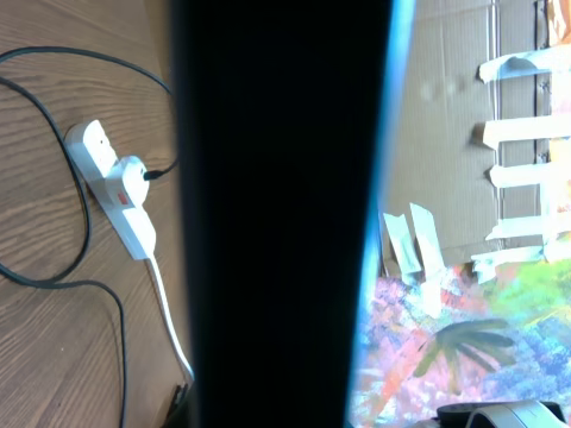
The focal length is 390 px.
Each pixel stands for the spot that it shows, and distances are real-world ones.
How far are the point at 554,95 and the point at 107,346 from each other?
105.7cm

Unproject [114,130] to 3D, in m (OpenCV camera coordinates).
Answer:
(-0.253, -0.124, 0.559)

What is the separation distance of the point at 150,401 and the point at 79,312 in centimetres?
37.9

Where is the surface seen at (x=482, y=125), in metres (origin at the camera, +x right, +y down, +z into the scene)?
(0.465, -0.210, 0.937)

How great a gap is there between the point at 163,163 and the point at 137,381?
735 mm

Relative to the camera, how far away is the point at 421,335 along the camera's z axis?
110.3 cm

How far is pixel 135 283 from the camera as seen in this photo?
0.538 m

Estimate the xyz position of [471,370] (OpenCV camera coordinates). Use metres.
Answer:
(0.541, 0.457, 1.149)

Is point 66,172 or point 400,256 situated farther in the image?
point 400,256

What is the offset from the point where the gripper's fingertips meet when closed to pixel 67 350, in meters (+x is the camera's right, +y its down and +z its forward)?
(-0.208, 0.099, 0.269)

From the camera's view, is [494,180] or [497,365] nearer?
[494,180]

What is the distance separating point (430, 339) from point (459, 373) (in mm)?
160

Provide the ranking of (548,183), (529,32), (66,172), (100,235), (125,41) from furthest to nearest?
(548,183) > (529,32) > (125,41) > (100,235) > (66,172)

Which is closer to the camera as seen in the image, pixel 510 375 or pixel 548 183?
pixel 548 183

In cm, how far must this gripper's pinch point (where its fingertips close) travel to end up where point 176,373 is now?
58.5

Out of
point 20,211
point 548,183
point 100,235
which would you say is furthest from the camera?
point 548,183

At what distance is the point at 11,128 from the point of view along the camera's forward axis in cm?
34.0

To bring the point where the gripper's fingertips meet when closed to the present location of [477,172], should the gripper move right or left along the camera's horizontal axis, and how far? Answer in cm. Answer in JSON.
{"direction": "right", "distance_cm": 47.6}

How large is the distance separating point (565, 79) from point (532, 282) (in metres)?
0.519

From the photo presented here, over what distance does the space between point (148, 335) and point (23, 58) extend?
1.247 ft

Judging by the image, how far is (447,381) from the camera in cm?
115.7

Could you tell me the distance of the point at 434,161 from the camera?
0.957 m

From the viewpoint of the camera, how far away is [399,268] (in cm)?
103.5

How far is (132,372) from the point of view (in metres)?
0.069

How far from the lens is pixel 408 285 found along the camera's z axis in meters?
1.053

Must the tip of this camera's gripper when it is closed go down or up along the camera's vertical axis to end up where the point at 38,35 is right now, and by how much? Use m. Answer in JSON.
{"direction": "up", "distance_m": 0.232}

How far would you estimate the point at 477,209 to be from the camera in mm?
1000
